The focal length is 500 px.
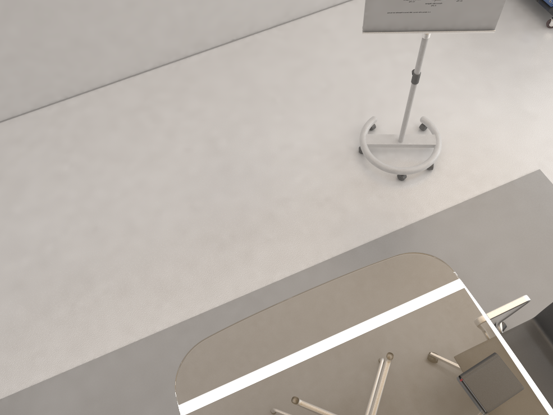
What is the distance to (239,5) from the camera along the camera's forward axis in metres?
3.87

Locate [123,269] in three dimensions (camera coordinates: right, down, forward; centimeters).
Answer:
(-97, 39, 315)

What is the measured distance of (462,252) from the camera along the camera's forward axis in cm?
304

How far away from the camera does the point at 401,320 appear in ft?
7.00

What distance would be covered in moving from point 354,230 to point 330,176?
44cm

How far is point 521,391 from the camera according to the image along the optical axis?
196 cm

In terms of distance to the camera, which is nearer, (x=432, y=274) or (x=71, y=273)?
(x=432, y=274)

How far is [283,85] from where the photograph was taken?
12.6 ft

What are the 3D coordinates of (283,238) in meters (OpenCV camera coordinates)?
(0.05, 0.20, 3.18)

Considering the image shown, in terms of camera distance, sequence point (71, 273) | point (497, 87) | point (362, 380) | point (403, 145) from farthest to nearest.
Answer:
1. point (497, 87)
2. point (403, 145)
3. point (71, 273)
4. point (362, 380)

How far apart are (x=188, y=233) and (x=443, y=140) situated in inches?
73.3

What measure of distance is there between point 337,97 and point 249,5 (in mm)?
1026

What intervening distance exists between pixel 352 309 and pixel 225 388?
630 millimetres

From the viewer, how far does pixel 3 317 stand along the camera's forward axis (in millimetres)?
3039

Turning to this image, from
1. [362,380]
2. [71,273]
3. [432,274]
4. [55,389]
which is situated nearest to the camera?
[362,380]

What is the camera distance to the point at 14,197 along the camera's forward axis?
348 centimetres

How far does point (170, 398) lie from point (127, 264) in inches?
35.0

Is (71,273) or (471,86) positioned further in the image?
(471,86)

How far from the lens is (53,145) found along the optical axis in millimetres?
3689

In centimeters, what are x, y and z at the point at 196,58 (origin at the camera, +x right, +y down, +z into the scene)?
(-65, -121, 405)

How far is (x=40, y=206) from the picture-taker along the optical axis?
3.43 m

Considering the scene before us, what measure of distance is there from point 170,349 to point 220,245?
0.70 meters
